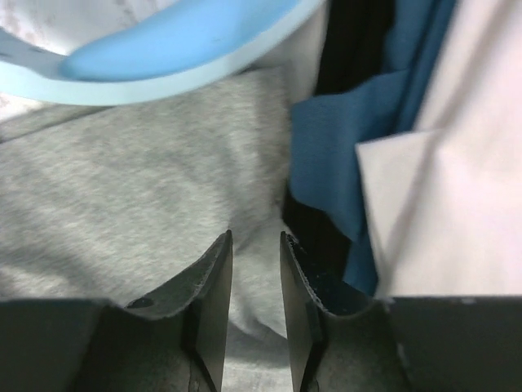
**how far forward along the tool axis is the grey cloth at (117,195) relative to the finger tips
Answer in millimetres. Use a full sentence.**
The remaining forward travel before the fingers are even with the grey cloth is 21 mm.

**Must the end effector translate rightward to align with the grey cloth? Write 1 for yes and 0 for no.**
0

